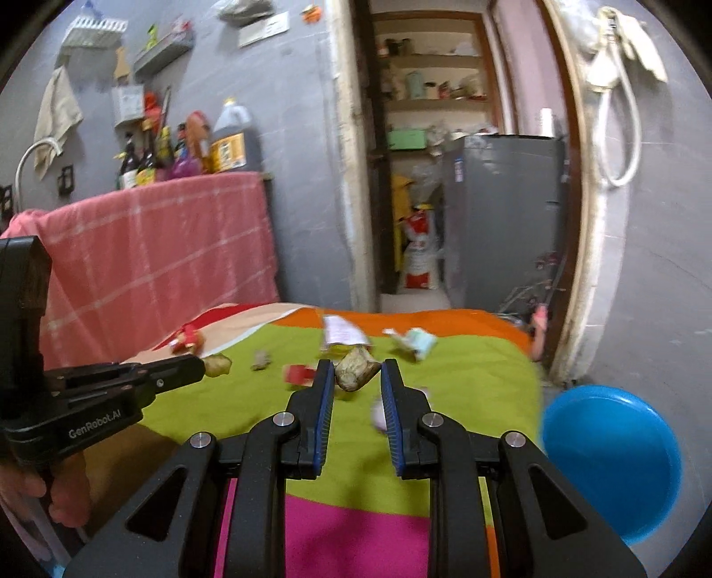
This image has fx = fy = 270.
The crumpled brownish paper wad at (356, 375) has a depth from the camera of 11.6 centimeters.
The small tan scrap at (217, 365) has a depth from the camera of 17.5 centimeters.
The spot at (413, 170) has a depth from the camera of 152.6 centimeters.
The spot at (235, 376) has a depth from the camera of 28.1 centimeters.
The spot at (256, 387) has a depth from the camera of 26.6 centimeters.
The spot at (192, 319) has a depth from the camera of 43.4 centimeters.
